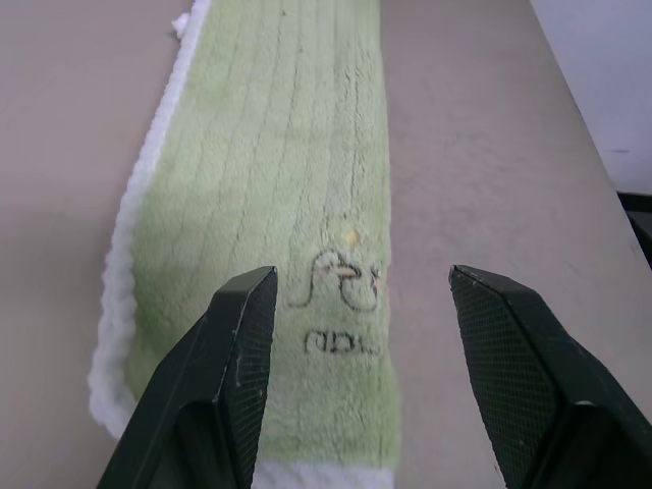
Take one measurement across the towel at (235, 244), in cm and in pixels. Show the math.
Physical size ~ 11.8 cm
Edges: (112, 244), (389, 244)
Size in the image = 389 - 112 = 277 px
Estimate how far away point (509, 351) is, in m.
0.072
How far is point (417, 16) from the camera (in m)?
0.303
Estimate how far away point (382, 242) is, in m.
0.186
